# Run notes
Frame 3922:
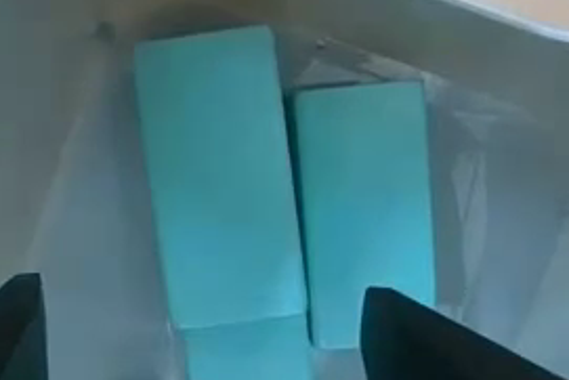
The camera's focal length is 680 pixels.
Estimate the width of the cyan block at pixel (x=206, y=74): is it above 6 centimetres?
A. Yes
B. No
B.
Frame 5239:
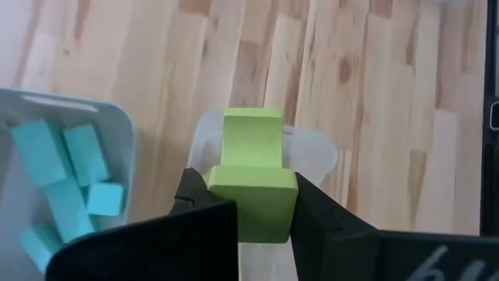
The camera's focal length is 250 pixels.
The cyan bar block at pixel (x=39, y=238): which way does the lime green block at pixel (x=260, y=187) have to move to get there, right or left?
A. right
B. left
B.
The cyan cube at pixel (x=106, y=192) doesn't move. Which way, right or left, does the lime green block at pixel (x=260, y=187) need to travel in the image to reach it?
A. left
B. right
A.
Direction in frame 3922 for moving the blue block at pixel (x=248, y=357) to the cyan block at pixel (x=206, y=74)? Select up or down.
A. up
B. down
A.
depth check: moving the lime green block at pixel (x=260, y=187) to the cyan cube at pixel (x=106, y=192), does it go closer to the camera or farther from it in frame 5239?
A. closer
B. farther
B.
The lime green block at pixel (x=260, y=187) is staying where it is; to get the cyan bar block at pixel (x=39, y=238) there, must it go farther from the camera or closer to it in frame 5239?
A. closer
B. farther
A.
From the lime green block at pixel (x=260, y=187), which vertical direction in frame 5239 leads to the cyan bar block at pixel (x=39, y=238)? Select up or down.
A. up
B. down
B.
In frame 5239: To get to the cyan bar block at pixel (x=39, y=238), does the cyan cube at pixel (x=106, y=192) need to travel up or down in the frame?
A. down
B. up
A.
